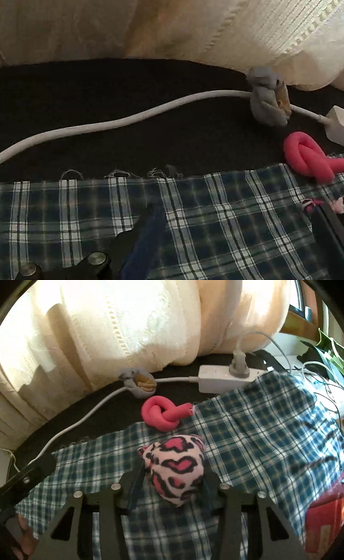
What's the camera depth reading for pixel (x=70, y=236)? 15.1 centimetres
Which is closer to the camera if you compare pixel (x=226, y=166) and pixel (x=292, y=268)? pixel (x=292, y=268)
closest to cam between pixel (x=30, y=174) and pixel (x=93, y=20)? pixel (x=30, y=174)
I need the actual distance from pixel (x=70, y=236) to pixel (x=93, y=20), not the on-screen one. 19.1 centimetres
Straight-line distance, pixel (x=302, y=185) to pixel (x=277, y=196)? 3.4 centimetres
